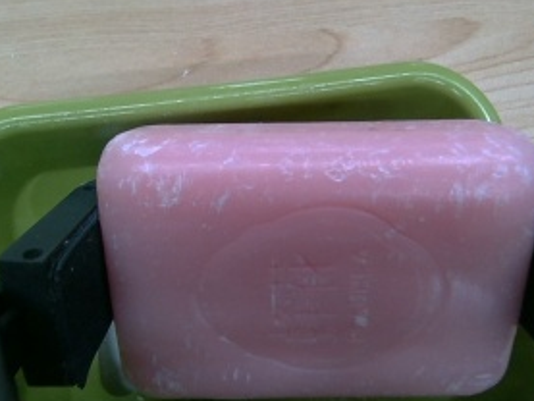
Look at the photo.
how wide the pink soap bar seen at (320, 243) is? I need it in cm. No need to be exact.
~5 centimetres.
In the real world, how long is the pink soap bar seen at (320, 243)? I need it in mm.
~74 millimetres.
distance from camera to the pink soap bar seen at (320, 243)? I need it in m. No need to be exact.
~0.07 metres.
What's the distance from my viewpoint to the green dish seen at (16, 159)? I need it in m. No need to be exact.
~0.09 metres.
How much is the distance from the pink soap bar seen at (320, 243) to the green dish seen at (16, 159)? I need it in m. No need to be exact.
~0.07 metres.
